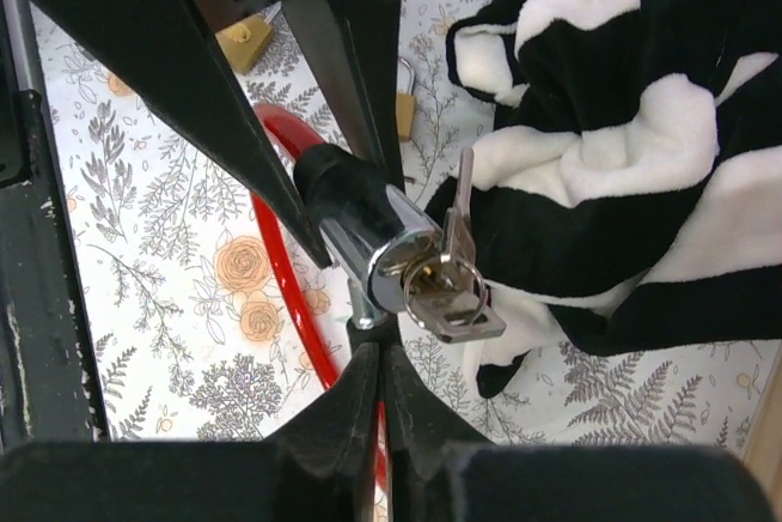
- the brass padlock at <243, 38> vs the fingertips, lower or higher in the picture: higher
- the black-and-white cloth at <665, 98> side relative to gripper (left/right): right
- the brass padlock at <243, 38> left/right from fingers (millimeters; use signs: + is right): -101
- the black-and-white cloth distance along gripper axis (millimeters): 150
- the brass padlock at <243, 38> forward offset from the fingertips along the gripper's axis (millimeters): 296
